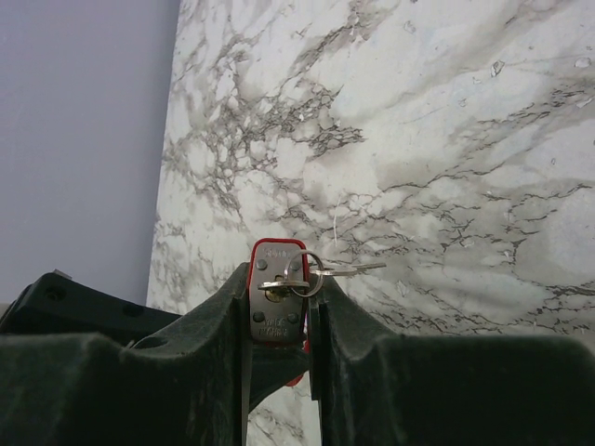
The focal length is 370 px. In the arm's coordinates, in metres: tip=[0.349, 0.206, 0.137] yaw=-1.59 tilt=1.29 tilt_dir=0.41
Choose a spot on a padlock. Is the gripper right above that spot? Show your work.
Padlock: pixel (273, 311)
Spot straight below the gripper: (449, 275)
Gap right in the picture ~ 0.024 m (measured parallel to the ground, though from here the point appears left of the landing spot)
Gap up in the picture ~ -0.016 m
Picture right, in the arm's axes = (cos(yaw), sin(yaw)) = (cos(-1.59), sin(-1.59)) = (-0.019, -1.000)
Picture up, in the arm's axes = (-sin(yaw), cos(yaw)) = (1.000, -0.019)
Move = gap right * picture right + gap up * picture up = 0.024 * (-0.019, -1.000) + (-0.016) * (1.000, -0.019) = (-0.016, -0.024) m
Goal = tip + move = (0.349, 0.206) + (-0.016, -0.024) = (0.333, 0.182) m
Distance to move = sqrt((-0.016)**2 + (-0.024)**2) = 0.029 m
Lined up (within 0.02 m)? 0.029 >= 0.02, so no
